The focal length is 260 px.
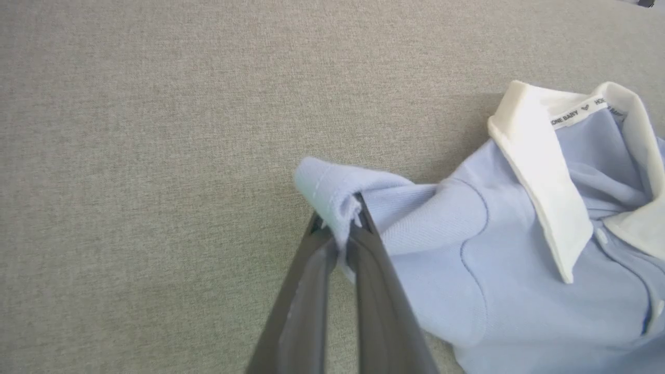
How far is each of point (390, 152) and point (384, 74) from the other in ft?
0.209

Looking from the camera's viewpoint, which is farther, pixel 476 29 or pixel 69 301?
pixel 476 29

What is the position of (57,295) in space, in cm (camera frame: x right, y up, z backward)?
(-14.7, -6.5, -12.7)

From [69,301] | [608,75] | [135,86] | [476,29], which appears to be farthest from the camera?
[608,75]

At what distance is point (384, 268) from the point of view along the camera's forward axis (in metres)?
0.067

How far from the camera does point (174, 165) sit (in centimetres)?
15.0

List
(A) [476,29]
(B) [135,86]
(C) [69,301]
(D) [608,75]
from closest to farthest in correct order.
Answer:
(C) [69,301] → (B) [135,86] → (A) [476,29] → (D) [608,75]

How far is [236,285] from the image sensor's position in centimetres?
14.2

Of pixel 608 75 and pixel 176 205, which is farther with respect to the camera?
pixel 608 75

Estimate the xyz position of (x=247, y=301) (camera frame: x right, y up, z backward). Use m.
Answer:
(-0.047, -0.071, -0.142)

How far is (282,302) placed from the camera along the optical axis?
61mm

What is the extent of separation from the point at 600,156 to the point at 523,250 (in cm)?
11.9

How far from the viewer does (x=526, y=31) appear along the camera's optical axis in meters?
0.240

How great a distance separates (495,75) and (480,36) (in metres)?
0.042

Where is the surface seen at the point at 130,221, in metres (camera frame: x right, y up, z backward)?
(-0.113, -0.025, -0.139)

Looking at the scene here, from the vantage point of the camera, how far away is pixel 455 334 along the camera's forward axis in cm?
13.2

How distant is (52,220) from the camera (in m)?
0.133

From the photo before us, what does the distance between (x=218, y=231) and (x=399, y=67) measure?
0.174m

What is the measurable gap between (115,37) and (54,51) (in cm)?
3.9

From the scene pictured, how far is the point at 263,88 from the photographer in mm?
171

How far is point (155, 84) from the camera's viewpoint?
0.159 m

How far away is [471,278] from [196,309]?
155mm
